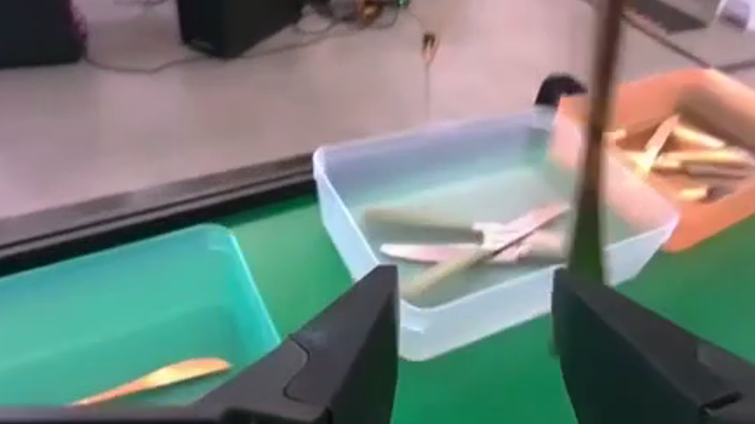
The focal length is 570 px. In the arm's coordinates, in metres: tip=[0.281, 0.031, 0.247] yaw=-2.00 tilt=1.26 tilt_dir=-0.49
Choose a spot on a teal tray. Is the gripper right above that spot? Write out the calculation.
Teal tray: at (47, 334)
Where the gripper would land: below the image
Offset right in the image ≈ -0.212 m
Offset up in the image ≈ 0.153 m
Image right, in the arm's axes = (cos(yaw), sin(yaw)) = (cos(-2.00), sin(-2.00)) = (-0.416, -0.909)
Image up, in the arm's axes = (-sin(yaw), cos(yaw)) = (0.909, -0.416)
Move = offset right × image right + offset up × image up = -0.212 × (-0.416, -0.909) + 0.153 × (0.909, -0.416) = (0.227, 0.129) m
New position = tip + move = (0.281, 0.031) + (0.227, 0.129) = (0.508, 0.160) m
Distance to move = √(0.227² + 0.129²) = 0.261 m
Lined up (within 0.02 m)? 0.261 ≥ 0.02, so no
